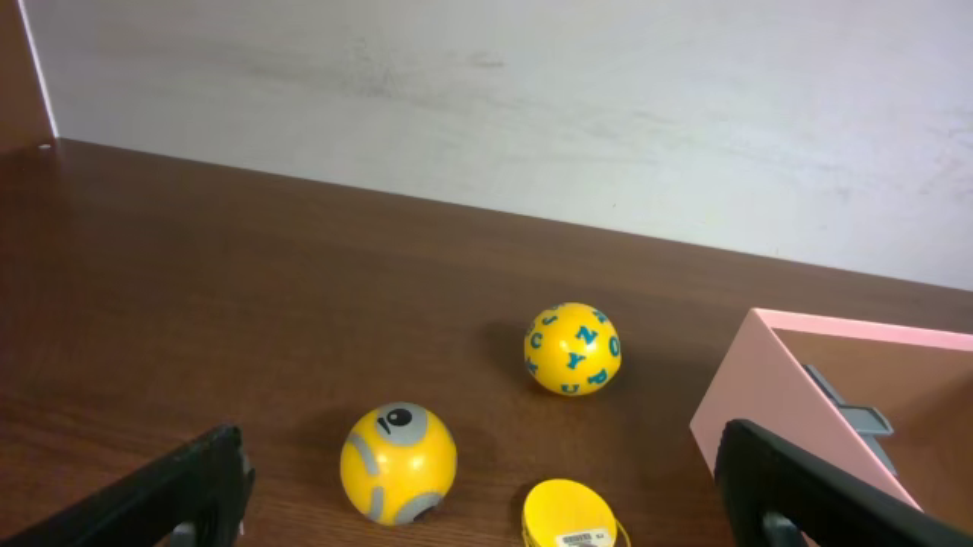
In this photo, the way the yellow ball @ (400,447) must go, left or right, to reach the lettered ball @ (572,347) is right.
The vertical direction in the picture that takes the lettered ball @ (572,347) to the yellow ball @ (400,447) is down.
